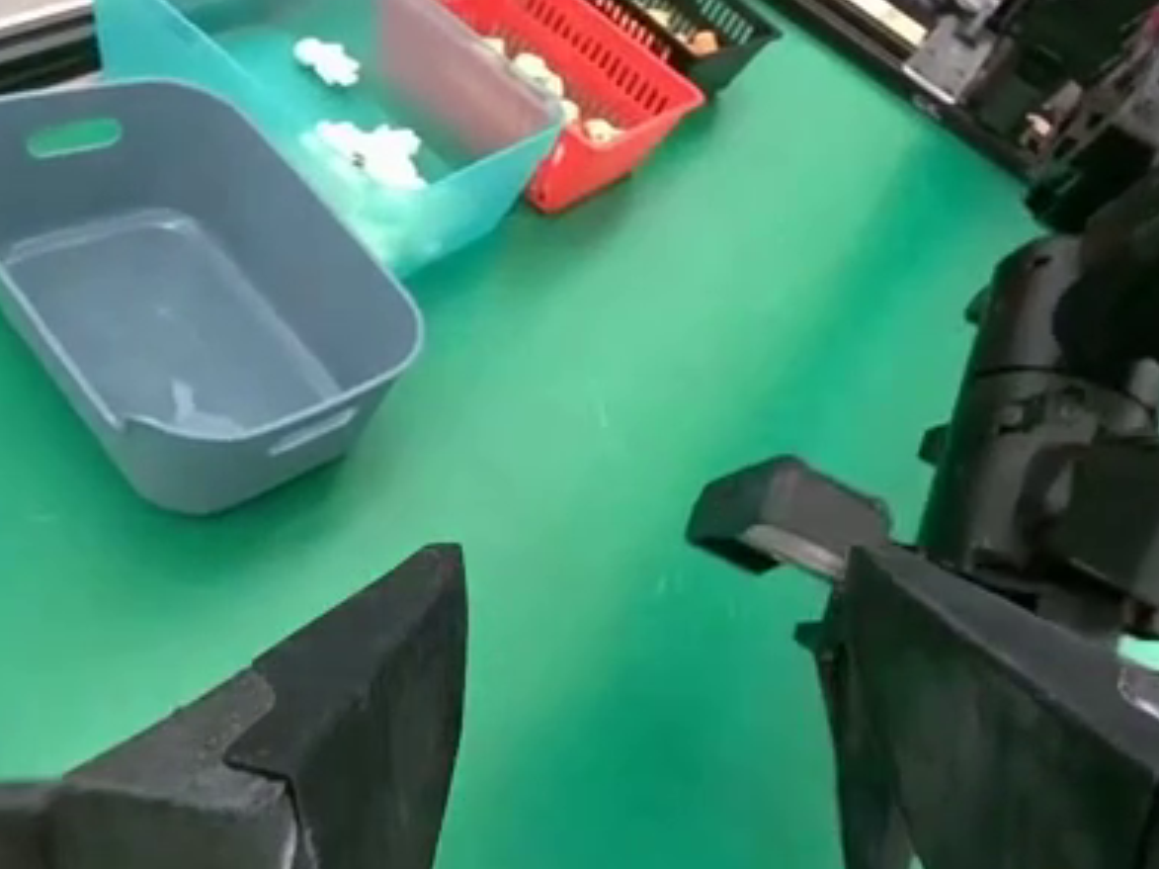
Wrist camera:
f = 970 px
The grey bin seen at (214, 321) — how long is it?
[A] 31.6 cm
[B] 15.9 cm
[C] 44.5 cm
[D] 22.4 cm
[B]
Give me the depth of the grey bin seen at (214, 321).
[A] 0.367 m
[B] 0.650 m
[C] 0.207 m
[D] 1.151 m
[A]
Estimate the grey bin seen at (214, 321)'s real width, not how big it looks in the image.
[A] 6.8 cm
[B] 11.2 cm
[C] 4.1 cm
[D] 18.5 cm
[B]
